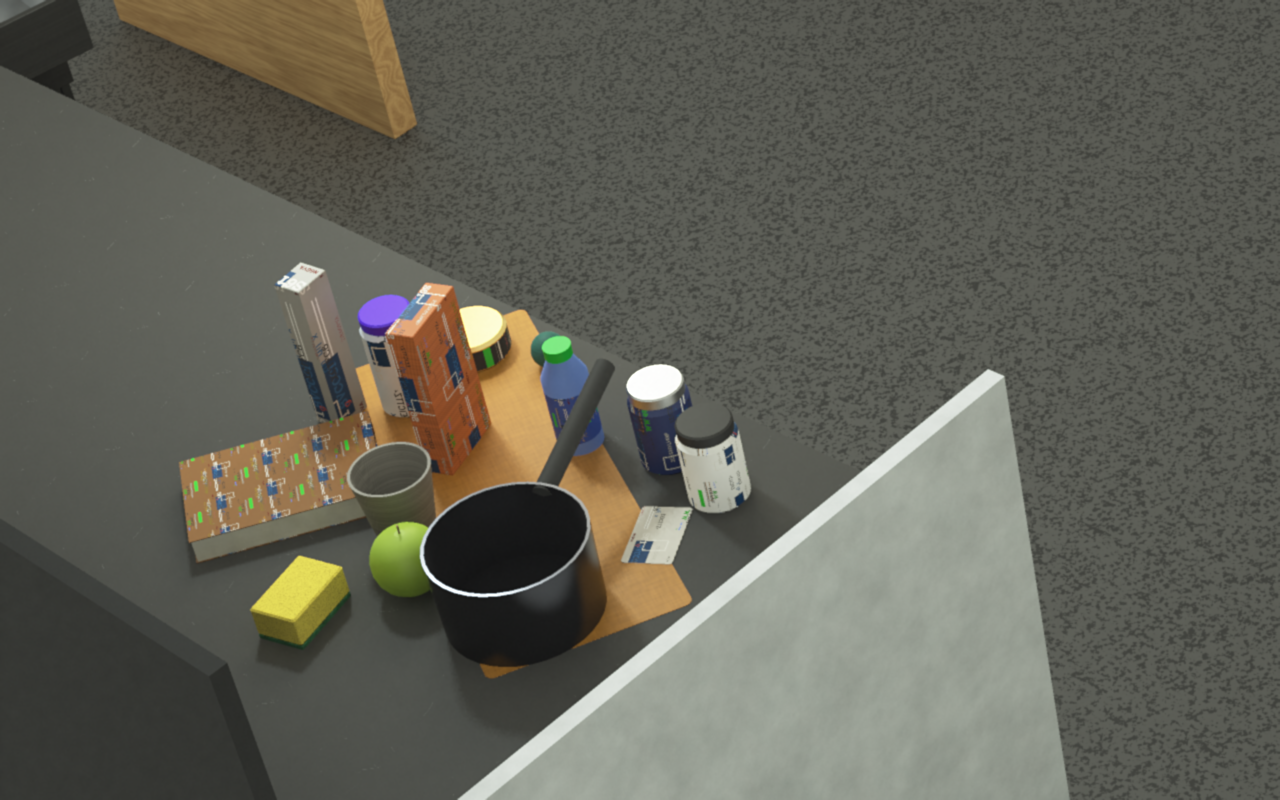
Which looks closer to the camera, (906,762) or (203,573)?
(906,762)

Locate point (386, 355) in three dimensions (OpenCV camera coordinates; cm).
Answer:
(-27.0, -4.7, 341.4)

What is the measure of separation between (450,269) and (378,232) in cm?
17.8

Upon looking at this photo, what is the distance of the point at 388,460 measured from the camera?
330.2cm

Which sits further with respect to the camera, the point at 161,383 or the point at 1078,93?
the point at 1078,93

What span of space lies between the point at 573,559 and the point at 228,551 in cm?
45.0

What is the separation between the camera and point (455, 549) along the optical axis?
3199mm

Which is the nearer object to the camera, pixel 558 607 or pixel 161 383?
pixel 558 607

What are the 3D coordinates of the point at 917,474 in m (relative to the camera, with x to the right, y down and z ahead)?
(0.256, 0.069, 2.954)

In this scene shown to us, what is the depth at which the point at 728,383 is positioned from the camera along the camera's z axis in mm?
4465

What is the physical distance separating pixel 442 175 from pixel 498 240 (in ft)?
0.749

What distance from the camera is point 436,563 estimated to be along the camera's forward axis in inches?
124.85

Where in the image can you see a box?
(439, 377)

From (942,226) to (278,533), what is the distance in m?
1.605

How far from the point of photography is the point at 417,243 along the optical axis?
4894 mm

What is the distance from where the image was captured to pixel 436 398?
332.2 cm

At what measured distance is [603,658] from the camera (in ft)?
10.179

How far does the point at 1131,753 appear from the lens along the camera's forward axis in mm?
3752

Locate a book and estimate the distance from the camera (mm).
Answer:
(274, 487), 3369 mm
